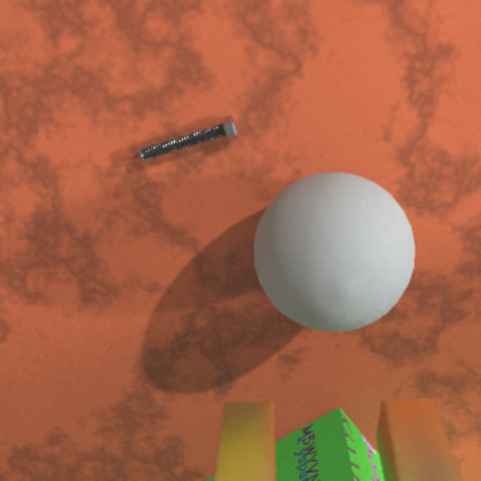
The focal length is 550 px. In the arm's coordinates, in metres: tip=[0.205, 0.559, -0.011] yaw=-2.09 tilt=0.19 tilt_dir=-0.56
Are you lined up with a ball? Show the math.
Ball: at (334, 251)
Spot straight below the gripper: (306, 294)
Gap right in the image ≈ 0.007 m
Gap up in the image ≈ 0.012 m
Image right, in the arm's axes = (cos(yaw), sin(yaw)) = (cos(-2.09), sin(-2.09)) = (-0.496, -0.868)
Image up, in the arm's axes = (-sin(yaw), cos(yaw)) = (0.868, -0.496)
Move = gap right × image right + gap up × image up = 0.007 × (-0.496, -0.868) + 0.012 × (0.868, -0.496) = (0.007, -0.012) m
New position = tip + move = (0.205, 0.559) + (0.007, -0.012) = (0.212, 0.547) m
Distance to move = √(0.007² + (-0.012)²) = 0.014 m
Lined up (within 0.02 m)? 0.014 < 0.02, so yes
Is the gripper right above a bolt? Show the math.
Bolt: at (191, 139)
Spot straight below the gripper: (306, 294)
Gap right in the image ≈ -0.031 m
Gap up in the image ≈ 0.031 m
Image right, in the arm's axes = (cos(yaw), sin(yaw)) = (cos(-2.09), sin(-2.09)) = (-0.496, -0.868)
Image up, in the arm's axes = (-sin(yaw), cos(yaw)) = (0.868, -0.496)
Move = gap right × image right + gap up × image up = -0.031 × (-0.496, -0.868) + 0.031 × (0.868, -0.496) = (0.042, 0.012) m
New position = tip + move = (0.205, 0.559) + (0.042, 0.012) = (0.247, 0.571) m
Distance to move = √(0.042² + 0.012²) = 0.044 m
Lined up (within 0.02 m)? 0.044 ≥ 0.02, so no
